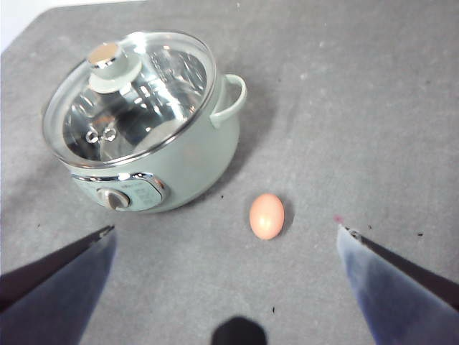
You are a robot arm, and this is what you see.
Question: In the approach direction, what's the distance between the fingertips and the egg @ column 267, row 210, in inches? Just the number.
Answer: 9.0

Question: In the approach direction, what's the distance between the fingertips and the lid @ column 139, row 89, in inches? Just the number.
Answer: 14.9

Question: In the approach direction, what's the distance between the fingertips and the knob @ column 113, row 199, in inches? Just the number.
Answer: 9.2

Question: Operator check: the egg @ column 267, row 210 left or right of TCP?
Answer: right

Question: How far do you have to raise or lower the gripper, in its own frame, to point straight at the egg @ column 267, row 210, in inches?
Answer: down 4.4

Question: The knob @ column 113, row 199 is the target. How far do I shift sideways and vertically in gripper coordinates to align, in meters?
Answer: left 0.145 / down 0.099

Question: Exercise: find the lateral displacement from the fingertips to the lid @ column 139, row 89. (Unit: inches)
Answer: left 5.5

